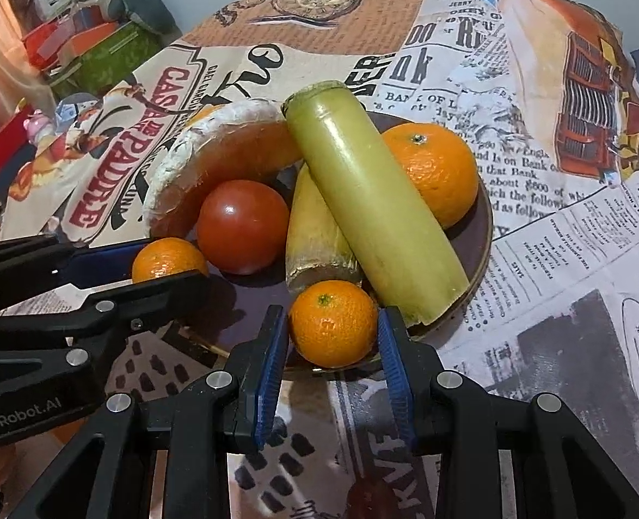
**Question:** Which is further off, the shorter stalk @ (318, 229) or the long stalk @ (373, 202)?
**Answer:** shorter stalk

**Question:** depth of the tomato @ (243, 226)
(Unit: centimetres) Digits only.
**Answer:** 14.9

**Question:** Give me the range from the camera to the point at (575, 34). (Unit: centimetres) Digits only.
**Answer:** 22.9

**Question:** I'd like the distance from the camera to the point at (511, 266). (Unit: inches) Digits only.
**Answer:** 6.0

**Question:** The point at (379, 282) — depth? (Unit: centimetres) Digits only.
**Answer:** 12.6

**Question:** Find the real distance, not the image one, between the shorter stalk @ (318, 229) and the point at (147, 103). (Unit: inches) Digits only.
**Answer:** 13.1

